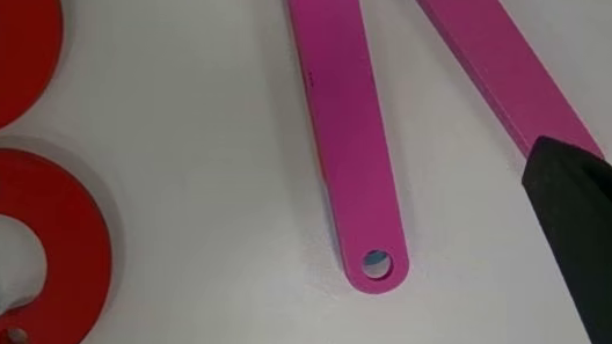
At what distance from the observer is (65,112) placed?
0.228 metres

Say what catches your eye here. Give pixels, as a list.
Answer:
- half-rings [64,247]

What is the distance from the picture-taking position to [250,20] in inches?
9.23

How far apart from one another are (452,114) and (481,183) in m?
0.024

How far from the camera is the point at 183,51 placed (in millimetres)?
232

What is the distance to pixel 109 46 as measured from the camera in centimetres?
22.8

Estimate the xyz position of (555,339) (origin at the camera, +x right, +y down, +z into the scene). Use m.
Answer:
(0.080, 0.055, 0.259)

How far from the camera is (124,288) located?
0.772 ft

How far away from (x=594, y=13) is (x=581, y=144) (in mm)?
41

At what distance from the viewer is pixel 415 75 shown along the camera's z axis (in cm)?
24.4

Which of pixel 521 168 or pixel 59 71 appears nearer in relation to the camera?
pixel 59 71

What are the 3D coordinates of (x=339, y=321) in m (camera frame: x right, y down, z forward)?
(0.010, 0.049, 0.247)

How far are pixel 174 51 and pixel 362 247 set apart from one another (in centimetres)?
8.4

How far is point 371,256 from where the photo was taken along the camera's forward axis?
9.64 inches

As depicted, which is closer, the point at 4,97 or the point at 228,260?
the point at 4,97

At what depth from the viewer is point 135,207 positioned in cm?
23.4

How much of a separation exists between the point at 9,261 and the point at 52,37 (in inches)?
2.86
